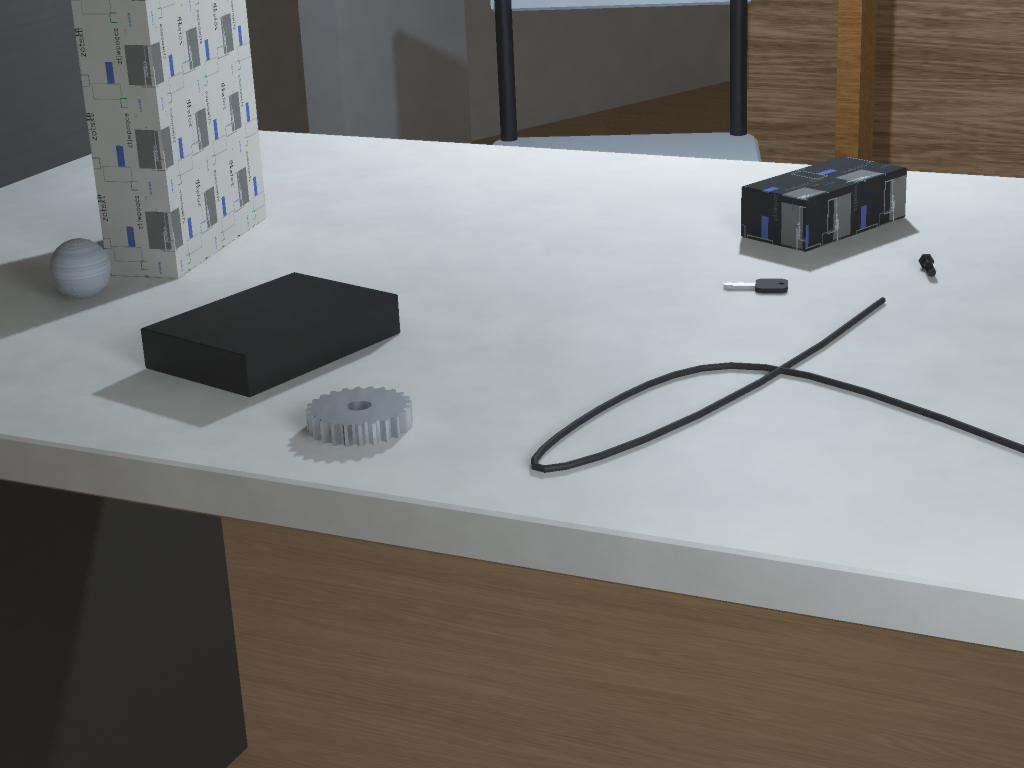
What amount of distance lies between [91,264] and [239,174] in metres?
0.19

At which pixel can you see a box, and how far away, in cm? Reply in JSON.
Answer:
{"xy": [270, 333], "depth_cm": 106.9}

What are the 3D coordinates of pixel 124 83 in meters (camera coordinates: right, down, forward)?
(-0.274, -0.212, 1.231)

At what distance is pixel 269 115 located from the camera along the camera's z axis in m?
4.48

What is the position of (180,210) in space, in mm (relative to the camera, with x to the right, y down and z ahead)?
(-242, -127, 1273)

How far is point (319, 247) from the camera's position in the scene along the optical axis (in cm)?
133.6

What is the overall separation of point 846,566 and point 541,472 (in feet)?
0.61

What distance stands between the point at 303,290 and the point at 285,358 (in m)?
0.10

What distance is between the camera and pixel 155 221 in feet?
4.15

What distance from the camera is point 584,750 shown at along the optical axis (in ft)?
6.62

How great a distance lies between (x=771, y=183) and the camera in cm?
130.0

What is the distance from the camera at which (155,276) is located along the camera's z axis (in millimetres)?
1280

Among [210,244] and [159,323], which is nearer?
[159,323]

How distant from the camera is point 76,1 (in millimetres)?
1218

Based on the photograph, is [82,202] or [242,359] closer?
[242,359]

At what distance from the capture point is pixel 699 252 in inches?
50.39

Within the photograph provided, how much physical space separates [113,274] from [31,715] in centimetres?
58.6
